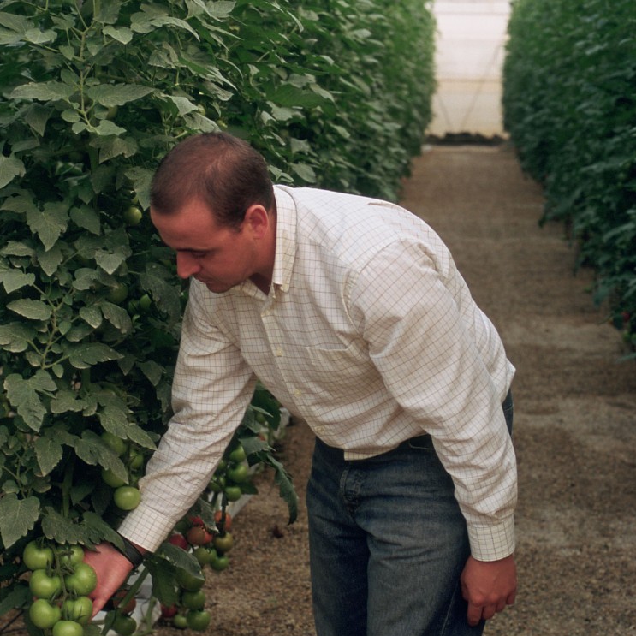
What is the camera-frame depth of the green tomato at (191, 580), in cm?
247.7
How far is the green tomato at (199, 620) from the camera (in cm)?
266.2
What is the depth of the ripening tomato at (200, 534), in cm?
250.4
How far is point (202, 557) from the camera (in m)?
2.697
